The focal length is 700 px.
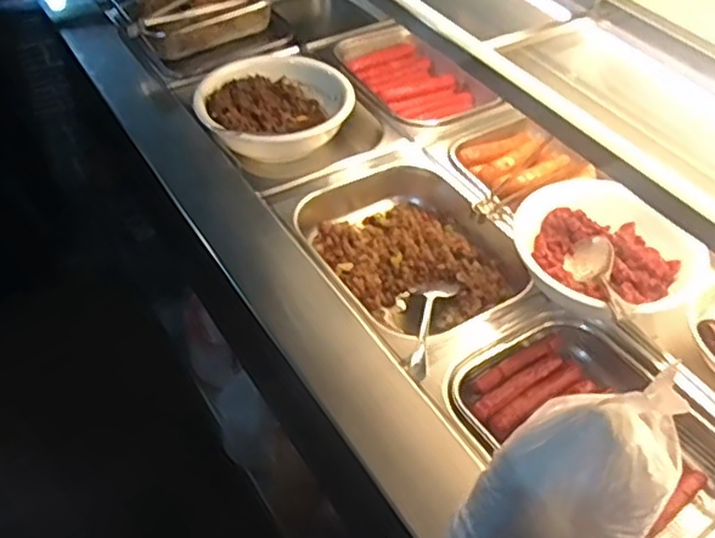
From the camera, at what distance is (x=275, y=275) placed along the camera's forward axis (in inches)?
34.13

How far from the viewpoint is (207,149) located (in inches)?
41.75

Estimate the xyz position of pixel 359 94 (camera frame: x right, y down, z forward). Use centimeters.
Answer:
(0.3, -29.2, 118.8)

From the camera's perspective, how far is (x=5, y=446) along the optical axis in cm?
154.0

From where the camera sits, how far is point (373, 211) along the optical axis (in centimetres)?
108.2

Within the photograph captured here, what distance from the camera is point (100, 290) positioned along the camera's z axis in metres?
1.73

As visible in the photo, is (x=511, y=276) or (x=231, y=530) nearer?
(x=511, y=276)

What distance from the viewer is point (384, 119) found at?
45.55 inches

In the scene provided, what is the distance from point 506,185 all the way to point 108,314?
1.09 metres

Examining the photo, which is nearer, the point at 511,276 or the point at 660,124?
the point at 511,276

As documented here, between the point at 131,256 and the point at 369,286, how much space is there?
1.01 metres

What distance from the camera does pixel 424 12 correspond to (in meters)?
0.82

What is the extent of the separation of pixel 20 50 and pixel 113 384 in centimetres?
95.5

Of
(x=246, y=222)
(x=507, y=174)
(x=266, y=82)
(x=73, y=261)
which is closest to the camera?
(x=246, y=222)

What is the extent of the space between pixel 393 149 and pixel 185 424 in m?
0.94

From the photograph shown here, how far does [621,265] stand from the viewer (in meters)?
0.84

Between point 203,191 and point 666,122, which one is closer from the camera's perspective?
point 203,191

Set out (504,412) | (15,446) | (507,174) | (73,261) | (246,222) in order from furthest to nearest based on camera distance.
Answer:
(73,261)
(15,446)
(507,174)
(246,222)
(504,412)

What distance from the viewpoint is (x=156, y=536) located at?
1592 millimetres

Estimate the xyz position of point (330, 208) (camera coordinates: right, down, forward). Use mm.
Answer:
(-42, -93, 1096)

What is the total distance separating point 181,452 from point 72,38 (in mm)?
947

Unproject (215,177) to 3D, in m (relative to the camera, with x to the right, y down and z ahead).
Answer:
(-0.203, -0.131, 1.014)

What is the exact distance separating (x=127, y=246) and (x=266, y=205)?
0.90 metres
